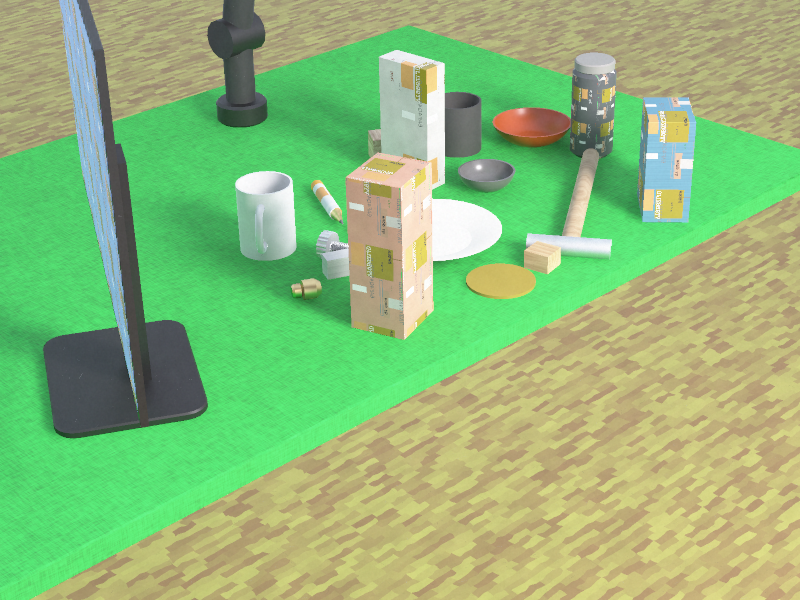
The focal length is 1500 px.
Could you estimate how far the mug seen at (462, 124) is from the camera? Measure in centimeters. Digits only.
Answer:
226
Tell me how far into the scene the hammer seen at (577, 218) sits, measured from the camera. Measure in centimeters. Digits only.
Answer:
203
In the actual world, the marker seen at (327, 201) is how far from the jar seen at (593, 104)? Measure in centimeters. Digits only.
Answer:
43
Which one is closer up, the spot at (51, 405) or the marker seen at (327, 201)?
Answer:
spot at (51, 405)
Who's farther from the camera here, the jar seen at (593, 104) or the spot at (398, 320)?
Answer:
jar seen at (593, 104)
